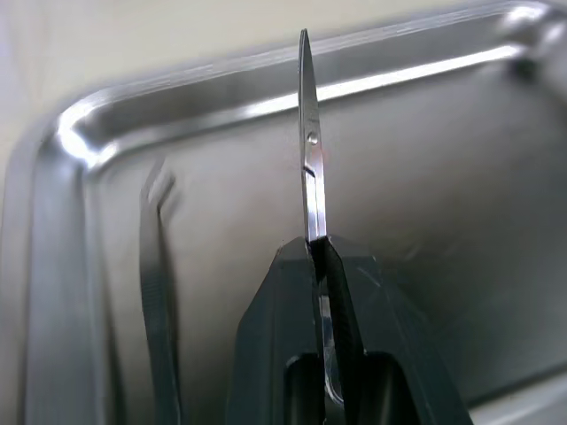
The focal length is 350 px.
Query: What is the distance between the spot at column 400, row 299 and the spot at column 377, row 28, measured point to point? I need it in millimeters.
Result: ~221mm.
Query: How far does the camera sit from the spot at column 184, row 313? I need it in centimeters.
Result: ~14.2cm.
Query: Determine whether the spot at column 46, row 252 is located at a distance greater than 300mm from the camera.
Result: No.
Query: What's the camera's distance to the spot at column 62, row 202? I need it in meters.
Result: ~0.160m.
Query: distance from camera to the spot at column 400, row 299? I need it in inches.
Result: ~2.6in.
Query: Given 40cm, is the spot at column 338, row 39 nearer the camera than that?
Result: Yes.
